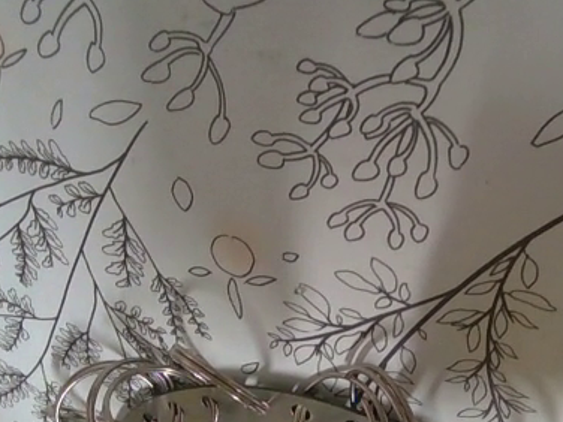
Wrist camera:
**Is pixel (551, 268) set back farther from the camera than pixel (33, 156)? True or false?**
false

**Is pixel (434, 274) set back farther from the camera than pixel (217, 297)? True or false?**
false

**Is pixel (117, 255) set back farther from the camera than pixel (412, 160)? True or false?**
true

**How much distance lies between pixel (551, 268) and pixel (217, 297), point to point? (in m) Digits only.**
0.06

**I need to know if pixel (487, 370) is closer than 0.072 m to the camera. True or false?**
false

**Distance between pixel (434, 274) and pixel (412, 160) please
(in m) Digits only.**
0.02

